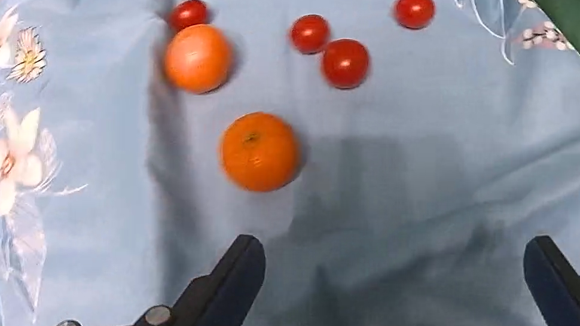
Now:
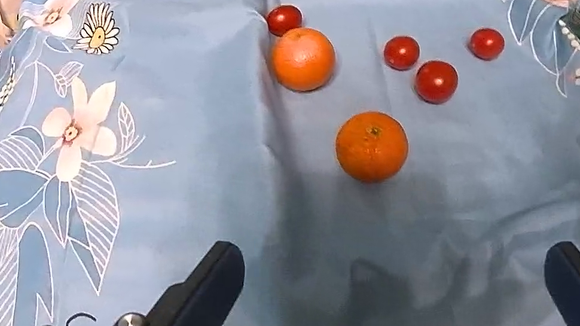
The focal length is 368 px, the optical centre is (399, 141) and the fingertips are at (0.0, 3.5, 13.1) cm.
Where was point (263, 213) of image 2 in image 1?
[145, 237]
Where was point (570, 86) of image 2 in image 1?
[517, 51]
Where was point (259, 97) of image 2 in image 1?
[146, 110]
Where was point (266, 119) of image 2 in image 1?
[150, 134]
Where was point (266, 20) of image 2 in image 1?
[168, 21]
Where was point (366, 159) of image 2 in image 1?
[243, 171]
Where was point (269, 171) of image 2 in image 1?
[150, 192]
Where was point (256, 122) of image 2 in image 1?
[142, 138]
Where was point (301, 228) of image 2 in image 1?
[188, 252]
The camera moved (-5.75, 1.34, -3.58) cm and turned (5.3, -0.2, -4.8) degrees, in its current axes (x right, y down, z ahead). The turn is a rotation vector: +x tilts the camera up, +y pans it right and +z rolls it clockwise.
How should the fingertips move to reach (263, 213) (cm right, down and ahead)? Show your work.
In image 1: (145, 237)
Lens distortion: too large to triangulate
Estimated depth ≈ 17.3 cm
Right of the camera ≈ -6.8 cm
Down from the camera ≈ 3.6 cm
Offset = (right, down, depth) - fingertips = (-6.8, 3.6, 17.3) - (0.0, 3.5, 13.1) = (-6.8, 0.1, 4.2) cm
Would the fingertips close on that exact spot? no
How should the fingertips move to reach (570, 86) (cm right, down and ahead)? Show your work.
In image 1: (517, 51)
Lens distortion: too large to triangulate
Estimated depth ≈ 29.5 cm
Right of the camera ≈ 15.0 cm
Down from the camera ≈ -4.8 cm
Offset = (right, down, depth) - fingertips = (15.0, -4.8, 29.5) - (0.0, 3.5, 13.1) = (15.0, -8.3, 16.4) cm
Would the fingertips close on that exact spot? no
